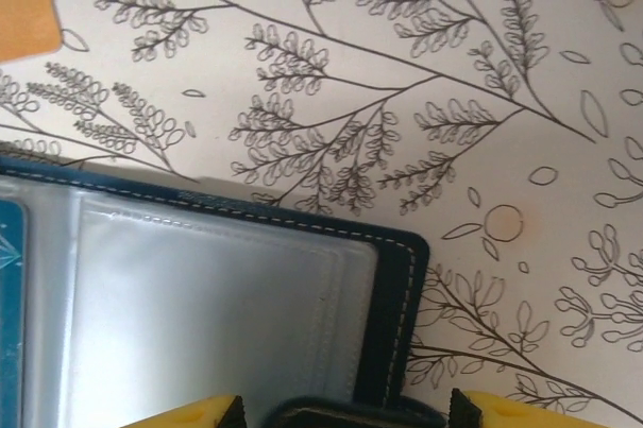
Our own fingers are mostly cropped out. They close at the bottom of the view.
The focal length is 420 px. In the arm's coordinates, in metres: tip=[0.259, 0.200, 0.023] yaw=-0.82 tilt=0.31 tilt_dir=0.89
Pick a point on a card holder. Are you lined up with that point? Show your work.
Card holder: at (171, 297)
Where the gripper would land: (348, 412)
Error right in the image ≈ -0.041 m
Error up in the image ≈ 0.026 m
Image right, in the arm's axes = (cos(yaw), sin(yaw)) = (cos(-0.82), sin(-0.82)) = (0.682, -0.731)
Image up, in the arm's axes = (-sin(yaw), cos(yaw)) = (0.731, 0.682)
Move = error right * image right + error up * image up = -0.041 * (0.682, -0.731) + 0.026 * (0.731, 0.682) = (-0.009, 0.048) m
Goal = tip + move = (0.259, 0.200) + (-0.009, 0.048) = (0.250, 0.248) m
Distance to move = sqrt((-0.009)^2 + 0.048^2) = 0.049 m
Lined up (within 0.02 m)? 0.049 >= 0.02, so no
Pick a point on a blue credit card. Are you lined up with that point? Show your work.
Blue credit card: at (13, 215)
Where the gripper would land: (348, 412)
Error right in the image ≈ -0.074 m
Error up in the image ≈ 0.046 m
Image right, in the arm's axes = (cos(yaw), sin(yaw)) = (cos(-0.82), sin(-0.82)) = (0.682, -0.731)
Image up, in the arm's axes = (-sin(yaw), cos(yaw)) = (0.731, 0.682)
Move = error right * image right + error up * image up = -0.074 * (0.682, -0.731) + 0.046 * (0.731, 0.682) = (-0.017, 0.085) m
Goal = tip + move = (0.259, 0.200) + (-0.017, 0.085) = (0.242, 0.285) m
Distance to move = sqrt((-0.017)^2 + 0.085^2) = 0.087 m
Lined up (within 0.02 m)? 0.087 >= 0.02, so no
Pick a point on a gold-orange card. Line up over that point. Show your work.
Gold-orange card: at (29, 26)
Where the gripper would land: (348, 412)
Error right in the image ≈ -0.071 m
Error up in the image ≈ 0.088 m
Image right, in the arm's axes = (cos(yaw), sin(yaw)) = (cos(-0.82), sin(-0.82)) = (0.682, -0.731)
Image up, in the arm's axes = (-sin(yaw), cos(yaw)) = (0.731, 0.682)
Move = error right * image right + error up * image up = -0.071 * (0.682, -0.731) + 0.088 * (0.731, 0.682) = (0.016, 0.112) m
Goal = tip + move = (0.259, 0.200) + (0.016, 0.112) = (0.275, 0.312) m
Distance to move = sqrt(0.016^2 + 0.112^2) = 0.113 m
Lined up before the move (within 0.02 m)? 0.113 >= 0.02, so no
